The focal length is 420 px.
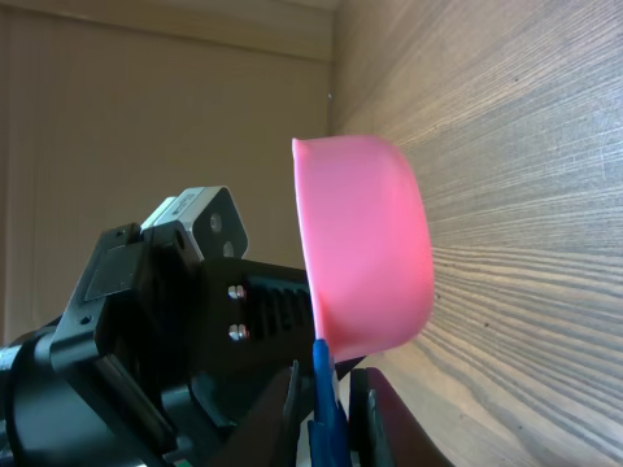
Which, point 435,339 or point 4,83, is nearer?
point 435,339

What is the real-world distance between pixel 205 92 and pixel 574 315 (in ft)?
2.499

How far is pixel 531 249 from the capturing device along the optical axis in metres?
0.300

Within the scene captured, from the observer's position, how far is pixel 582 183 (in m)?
0.258

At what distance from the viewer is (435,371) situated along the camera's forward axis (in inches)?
16.80

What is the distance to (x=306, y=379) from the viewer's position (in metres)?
0.138

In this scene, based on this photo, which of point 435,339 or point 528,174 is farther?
point 435,339

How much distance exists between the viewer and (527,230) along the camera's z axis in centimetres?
30.4

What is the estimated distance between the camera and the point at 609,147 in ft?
0.789

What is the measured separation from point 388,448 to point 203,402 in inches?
3.09

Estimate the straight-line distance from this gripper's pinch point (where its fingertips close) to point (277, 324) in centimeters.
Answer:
5.3

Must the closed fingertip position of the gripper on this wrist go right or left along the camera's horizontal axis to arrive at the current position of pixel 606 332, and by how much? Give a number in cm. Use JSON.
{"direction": "right", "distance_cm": 16.9}

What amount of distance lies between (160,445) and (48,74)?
0.861m

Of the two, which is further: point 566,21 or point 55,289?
point 55,289

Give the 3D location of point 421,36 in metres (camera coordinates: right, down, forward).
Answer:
(0.130, -0.232, 0.489)

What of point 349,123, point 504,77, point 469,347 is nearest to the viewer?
point 504,77

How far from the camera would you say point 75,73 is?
79.4 cm

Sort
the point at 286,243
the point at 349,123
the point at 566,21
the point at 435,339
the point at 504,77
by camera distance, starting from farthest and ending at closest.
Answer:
the point at 286,243 → the point at 349,123 → the point at 435,339 → the point at 504,77 → the point at 566,21

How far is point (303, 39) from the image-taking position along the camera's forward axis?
87.3cm

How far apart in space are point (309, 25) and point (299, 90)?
14.0 cm

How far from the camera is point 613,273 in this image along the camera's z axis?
0.770ft

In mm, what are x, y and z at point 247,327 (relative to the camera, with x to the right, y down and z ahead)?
(-21, 31, 141)

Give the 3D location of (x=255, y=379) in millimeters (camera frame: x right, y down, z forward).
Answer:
(-17, 45, 130)

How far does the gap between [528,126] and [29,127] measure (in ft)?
2.708

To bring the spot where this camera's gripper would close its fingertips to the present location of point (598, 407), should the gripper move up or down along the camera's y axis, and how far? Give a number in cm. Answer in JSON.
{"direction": "down", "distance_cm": 6.9}

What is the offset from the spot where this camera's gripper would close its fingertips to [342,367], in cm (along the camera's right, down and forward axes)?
(0.7, 1.2, 5.2)

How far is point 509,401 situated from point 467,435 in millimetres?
73
